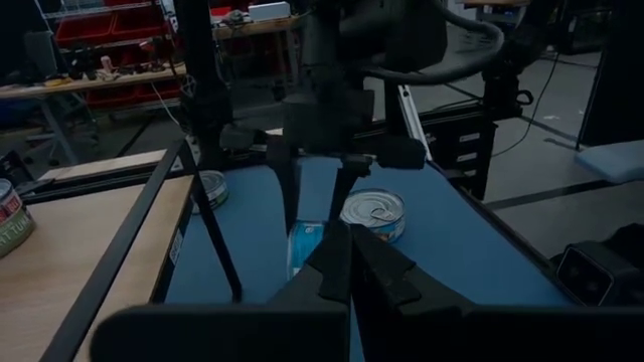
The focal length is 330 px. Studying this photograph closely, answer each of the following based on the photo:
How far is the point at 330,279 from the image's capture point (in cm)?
6.8

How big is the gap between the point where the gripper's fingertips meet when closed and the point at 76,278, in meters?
0.17

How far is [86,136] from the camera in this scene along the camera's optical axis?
342.9cm

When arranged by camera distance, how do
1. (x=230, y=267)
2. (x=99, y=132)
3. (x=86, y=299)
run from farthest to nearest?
(x=99, y=132), (x=230, y=267), (x=86, y=299)

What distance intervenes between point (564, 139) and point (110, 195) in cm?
284.2

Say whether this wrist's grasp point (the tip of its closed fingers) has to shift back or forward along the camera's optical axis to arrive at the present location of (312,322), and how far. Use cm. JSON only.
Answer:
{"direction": "back", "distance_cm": 7.4}

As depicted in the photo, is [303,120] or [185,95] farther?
[185,95]

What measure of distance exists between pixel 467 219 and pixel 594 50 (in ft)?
15.59

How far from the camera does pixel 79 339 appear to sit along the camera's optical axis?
0.350 ft

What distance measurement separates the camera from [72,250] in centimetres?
20.6

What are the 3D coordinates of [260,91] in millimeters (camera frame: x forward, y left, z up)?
(3339, 657, 952)

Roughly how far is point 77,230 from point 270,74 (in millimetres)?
3296

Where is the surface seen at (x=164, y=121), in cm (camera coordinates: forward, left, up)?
(371.9, 183.1, 71.9)

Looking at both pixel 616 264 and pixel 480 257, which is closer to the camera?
pixel 616 264

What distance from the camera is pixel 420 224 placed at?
1.376ft

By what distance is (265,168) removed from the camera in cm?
61.4

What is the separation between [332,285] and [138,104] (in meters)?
3.94

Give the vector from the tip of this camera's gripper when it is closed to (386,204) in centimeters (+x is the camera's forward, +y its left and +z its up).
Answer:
(30.6, -7.0, -0.7)

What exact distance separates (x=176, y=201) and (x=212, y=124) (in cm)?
36.2

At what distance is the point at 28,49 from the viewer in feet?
9.62

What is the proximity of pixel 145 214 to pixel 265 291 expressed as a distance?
21.2cm

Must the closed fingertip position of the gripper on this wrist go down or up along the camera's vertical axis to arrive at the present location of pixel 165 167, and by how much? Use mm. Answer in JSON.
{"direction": "up", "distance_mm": 30}

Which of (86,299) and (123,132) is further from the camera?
(123,132)

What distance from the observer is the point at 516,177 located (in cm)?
198.5

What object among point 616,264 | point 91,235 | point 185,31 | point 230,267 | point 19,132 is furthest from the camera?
point 19,132

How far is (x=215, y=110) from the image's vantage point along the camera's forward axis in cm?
56.0

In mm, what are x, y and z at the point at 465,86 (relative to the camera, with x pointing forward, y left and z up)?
(3381, -1473, 1011)
